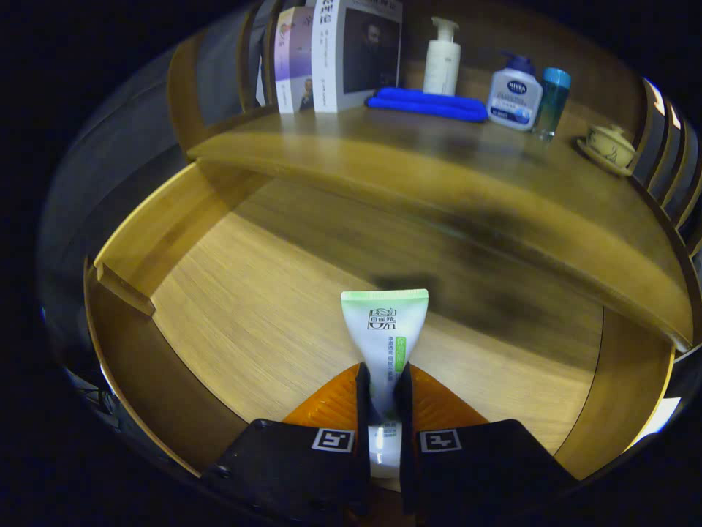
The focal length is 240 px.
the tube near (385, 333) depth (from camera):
13.2 cm.
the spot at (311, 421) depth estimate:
7.5 cm.
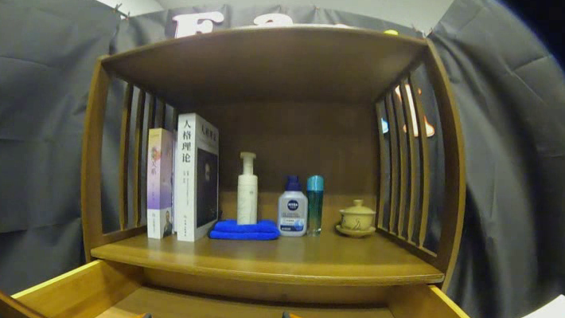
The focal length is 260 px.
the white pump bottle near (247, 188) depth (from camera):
54.5 cm.
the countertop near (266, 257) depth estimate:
35.2 cm.
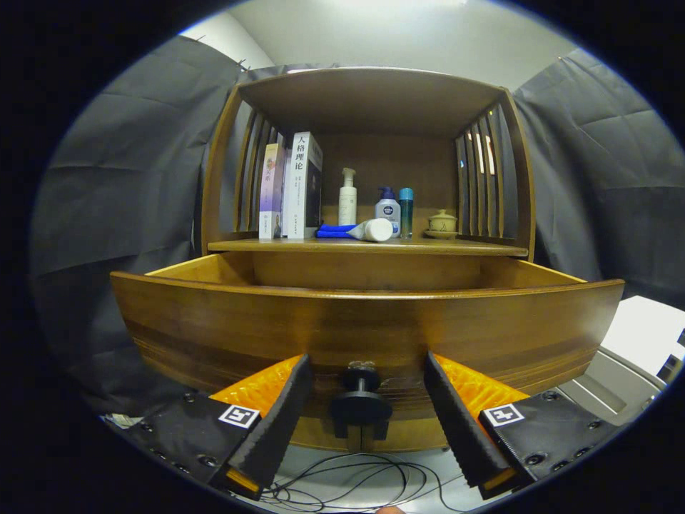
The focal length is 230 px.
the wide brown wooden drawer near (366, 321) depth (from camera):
13.9 cm.
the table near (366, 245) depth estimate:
31.8 cm.
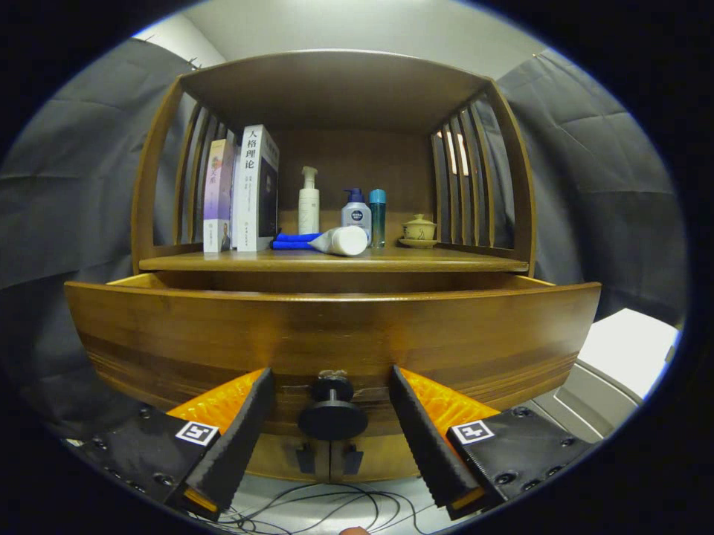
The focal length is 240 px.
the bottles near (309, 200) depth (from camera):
47.5 cm.
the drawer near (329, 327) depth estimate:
13.9 cm.
